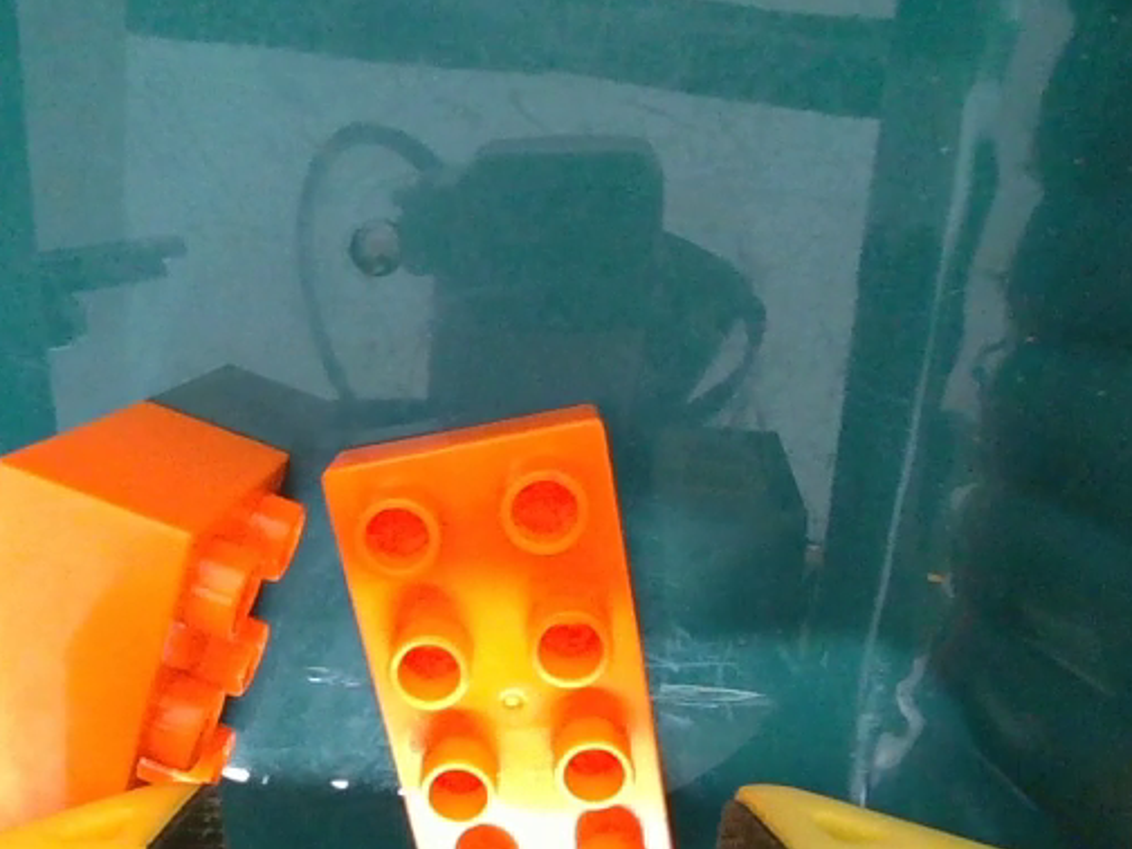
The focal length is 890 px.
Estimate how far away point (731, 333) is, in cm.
9.9
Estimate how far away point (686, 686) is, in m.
0.111
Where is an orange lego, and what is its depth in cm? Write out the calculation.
Pixel: (481, 542)
Opposite edges: (381, 705), (642, 656)
Size in pixels = √((642 − 381)² + (705 − 656)²) = 266 px
Real size ≈ 3.0 cm
Depth = focal length × real size / size in pixels = 890 × 3.0 / 266 = 10.0 cm
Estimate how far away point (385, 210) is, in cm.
9.9
